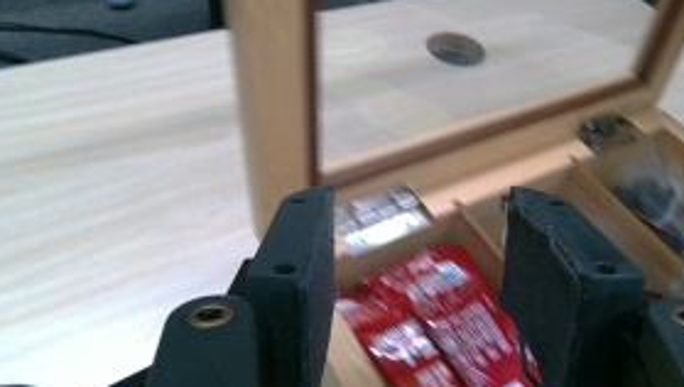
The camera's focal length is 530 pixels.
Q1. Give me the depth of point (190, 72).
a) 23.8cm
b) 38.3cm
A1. b) 38.3cm

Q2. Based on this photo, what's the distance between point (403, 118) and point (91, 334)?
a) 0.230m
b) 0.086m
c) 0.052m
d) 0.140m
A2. a) 0.230m

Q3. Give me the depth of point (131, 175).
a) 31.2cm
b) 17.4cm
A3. a) 31.2cm

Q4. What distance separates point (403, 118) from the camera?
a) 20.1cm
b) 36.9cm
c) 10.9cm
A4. b) 36.9cm

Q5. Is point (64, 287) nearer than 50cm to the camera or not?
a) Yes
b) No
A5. a) Yes

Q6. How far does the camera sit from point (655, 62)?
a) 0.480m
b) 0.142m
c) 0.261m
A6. c) 0.261m

